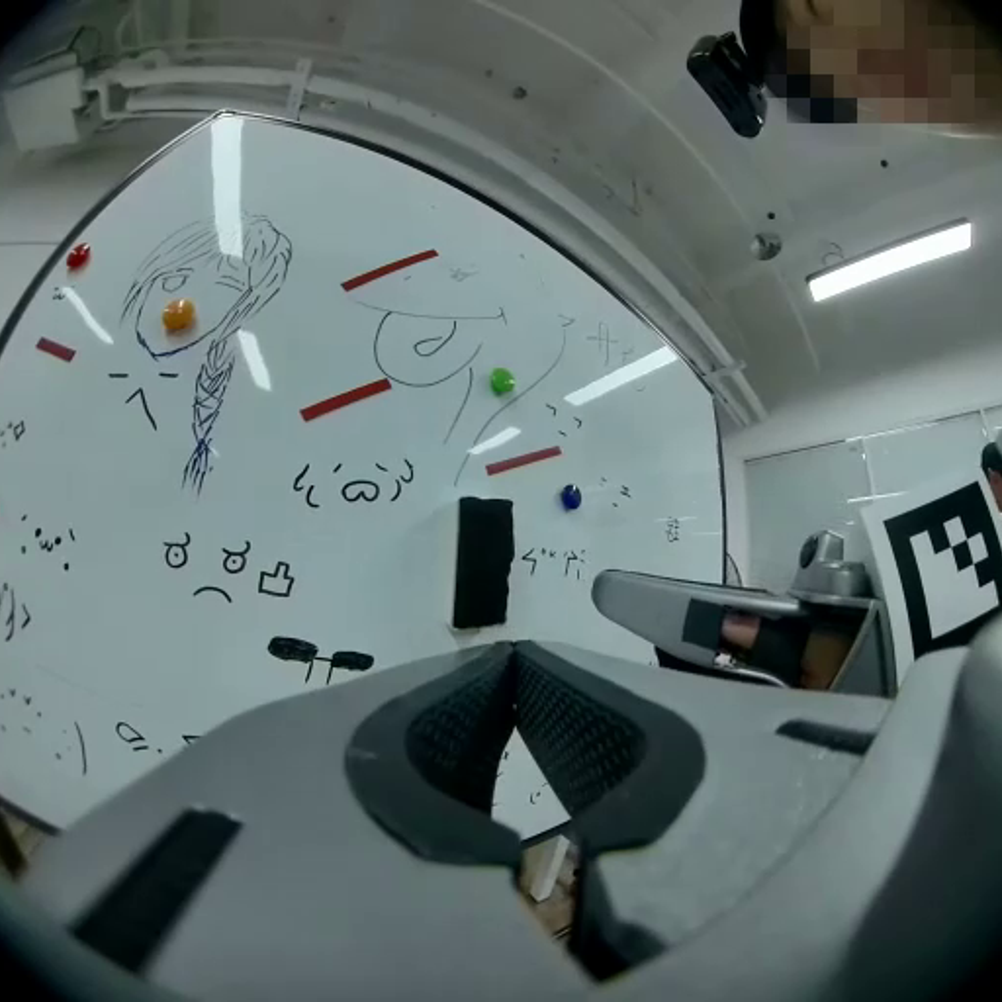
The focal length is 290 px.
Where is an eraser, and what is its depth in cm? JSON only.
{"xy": [482, 562], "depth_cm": 27.3}
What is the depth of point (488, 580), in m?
0.27
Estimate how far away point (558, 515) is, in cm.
33.2
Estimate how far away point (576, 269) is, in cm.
42.9
